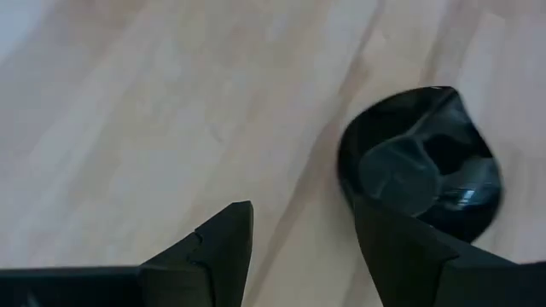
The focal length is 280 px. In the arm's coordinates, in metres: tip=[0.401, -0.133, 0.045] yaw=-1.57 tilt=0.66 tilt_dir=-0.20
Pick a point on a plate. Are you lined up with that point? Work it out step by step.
Plate: pixel (420, 166)
Going straight down, the gripper lands at: (280, 214)
Error right in the picture ≈ 0.070 m
Error up in the picture ≈ 0.023 m
Picture right, in the arm's axes = (cos(yaw), sin(yaw)) = (cos(-1.57), sin(-1.57)) = (0.001, -1.000)
Picture up, in the arm's axes = (-sin(yaw), cos(yaw)) = (1.000, 0.001)
Move = error right × picture right + error up × picture up = 0.070 × (0.001, -1.000) + 0.023 × (1.000, 0.001) = (0.023, -0.070) m
New position = tip + move = (0.401, -0.133) + (0.023, -0.070) = (0.424, -0.203) m
Distance to move = √(0.023² + (-0.070)²) = 0.074 m
Lined up (within 0.02 m)? 0.074 ≥ 0.02, so no
